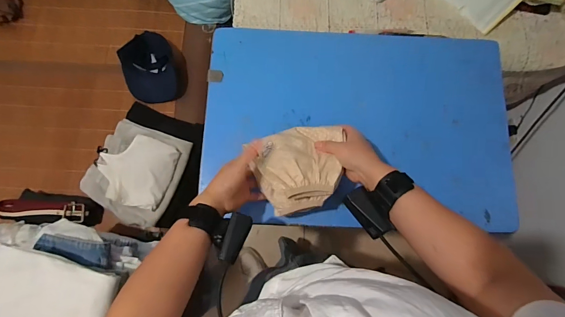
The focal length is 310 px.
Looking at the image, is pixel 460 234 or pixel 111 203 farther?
pixel 111 203

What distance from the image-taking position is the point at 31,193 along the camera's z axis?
0.878 meters

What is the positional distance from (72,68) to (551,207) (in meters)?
1.489

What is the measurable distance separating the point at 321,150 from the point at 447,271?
24.8 centimetres

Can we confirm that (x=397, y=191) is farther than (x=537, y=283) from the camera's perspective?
Yes

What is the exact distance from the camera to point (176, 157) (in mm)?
868

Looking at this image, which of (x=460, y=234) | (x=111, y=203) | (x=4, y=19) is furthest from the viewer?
(x=4, y=19)

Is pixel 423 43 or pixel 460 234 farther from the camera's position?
pixel 423 43

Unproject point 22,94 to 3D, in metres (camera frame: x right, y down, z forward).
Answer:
(-0.842, -0.206, 1.007)

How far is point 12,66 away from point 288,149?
3.508 ft

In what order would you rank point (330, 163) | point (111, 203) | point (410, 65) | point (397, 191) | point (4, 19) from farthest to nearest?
point (4, 19) → point (111, 203) → point (410, 65) → point (330, 163) → point (397, 191)

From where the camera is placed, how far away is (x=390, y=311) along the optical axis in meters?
0.221

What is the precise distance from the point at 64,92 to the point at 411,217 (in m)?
1.111

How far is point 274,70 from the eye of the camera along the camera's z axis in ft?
2.104

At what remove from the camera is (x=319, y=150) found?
0.518m

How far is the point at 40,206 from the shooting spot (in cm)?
87.3

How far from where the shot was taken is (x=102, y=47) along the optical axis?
1.032 metres

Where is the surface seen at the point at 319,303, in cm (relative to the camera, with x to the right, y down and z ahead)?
(2.9, 11.5, 24.6)

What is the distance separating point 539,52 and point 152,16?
3.577 ft

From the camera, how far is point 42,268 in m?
0.533

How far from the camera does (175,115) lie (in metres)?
0.980

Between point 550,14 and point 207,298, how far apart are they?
1.174m

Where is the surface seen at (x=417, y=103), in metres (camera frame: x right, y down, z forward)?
(0.277, -0.112, 0.638)
